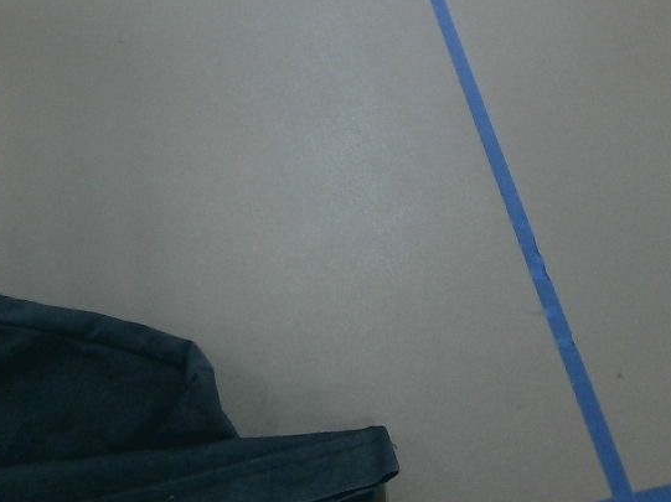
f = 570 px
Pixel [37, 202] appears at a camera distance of 31.6 cm.
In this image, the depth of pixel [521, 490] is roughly 27.0 cm.
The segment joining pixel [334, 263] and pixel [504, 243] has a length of 9.6 cm.
